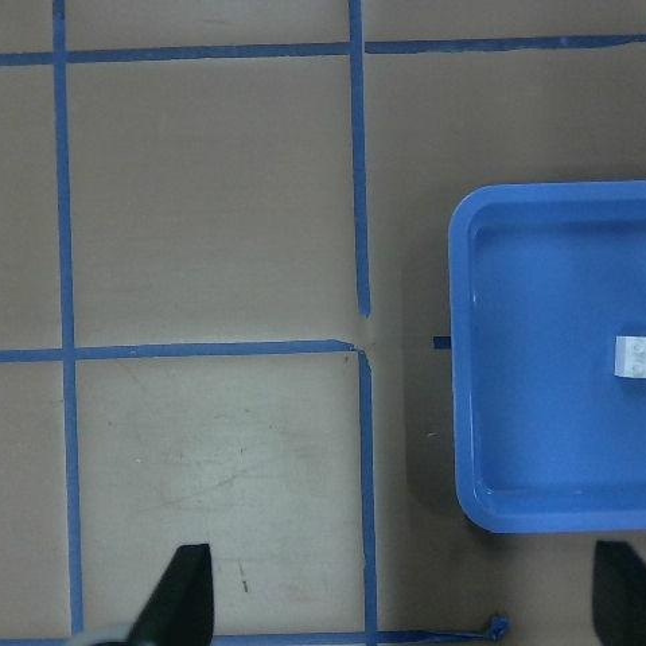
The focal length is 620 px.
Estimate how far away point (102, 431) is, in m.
0.510
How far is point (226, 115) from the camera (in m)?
0.507
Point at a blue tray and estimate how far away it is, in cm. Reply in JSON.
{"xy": [561, 268], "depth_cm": 50.3}
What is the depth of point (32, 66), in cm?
50.8
